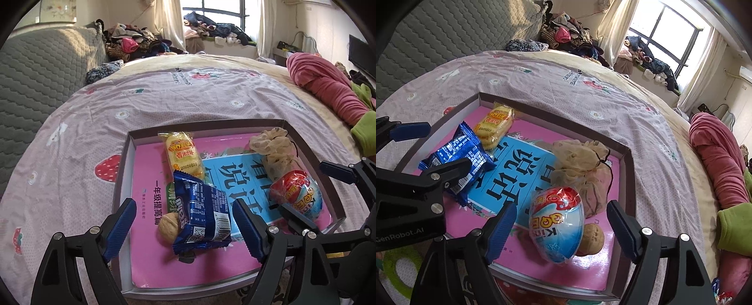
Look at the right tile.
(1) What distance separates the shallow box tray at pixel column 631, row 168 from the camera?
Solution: That's 20.4 cm.
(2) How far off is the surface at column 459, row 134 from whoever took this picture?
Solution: Estimated at 13.0 cm.
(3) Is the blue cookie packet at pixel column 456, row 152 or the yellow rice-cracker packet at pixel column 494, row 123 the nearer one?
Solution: The blue cookie packet is in front.
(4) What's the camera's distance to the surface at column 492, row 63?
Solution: Estimated at 40.0 cm.
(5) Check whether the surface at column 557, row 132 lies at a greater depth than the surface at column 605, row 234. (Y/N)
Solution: Y
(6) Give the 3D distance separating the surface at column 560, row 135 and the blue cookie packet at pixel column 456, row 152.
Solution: They're about 16.4 cm apart.
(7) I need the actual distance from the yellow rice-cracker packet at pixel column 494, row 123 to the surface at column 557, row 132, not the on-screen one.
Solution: Around 10.5 cm.
